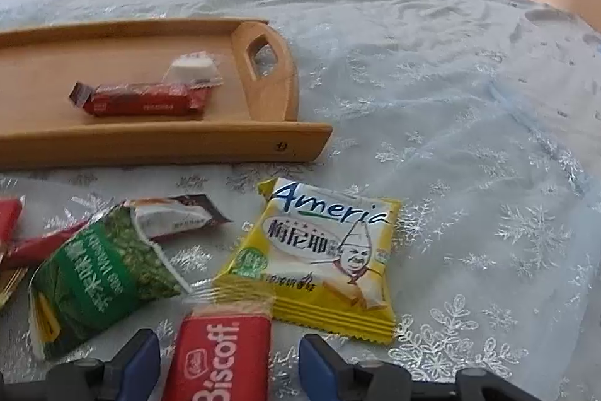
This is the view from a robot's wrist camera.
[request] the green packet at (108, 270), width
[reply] I'd put it at 0.037 m.
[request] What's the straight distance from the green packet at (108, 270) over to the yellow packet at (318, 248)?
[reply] It comes to 0.091 m.
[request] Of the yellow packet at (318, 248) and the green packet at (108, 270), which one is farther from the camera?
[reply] Looks like the yellow packet.
